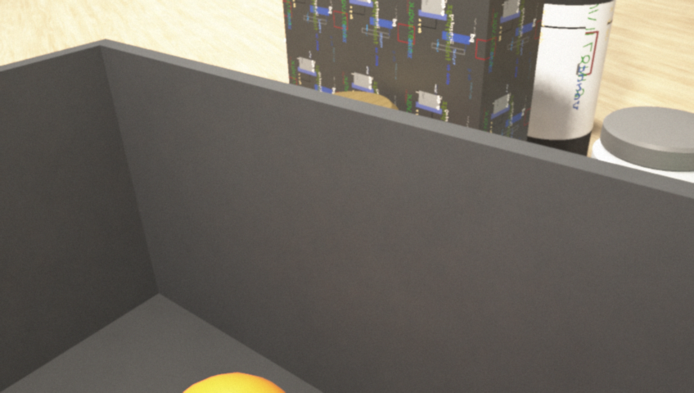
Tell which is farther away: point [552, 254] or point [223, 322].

point [223, 322]

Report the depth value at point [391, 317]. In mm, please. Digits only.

260

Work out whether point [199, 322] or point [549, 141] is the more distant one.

point [549, 141]

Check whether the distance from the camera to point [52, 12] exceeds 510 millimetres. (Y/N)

Y

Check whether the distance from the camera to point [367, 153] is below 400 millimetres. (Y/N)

Y

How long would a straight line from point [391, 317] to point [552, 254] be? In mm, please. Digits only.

87

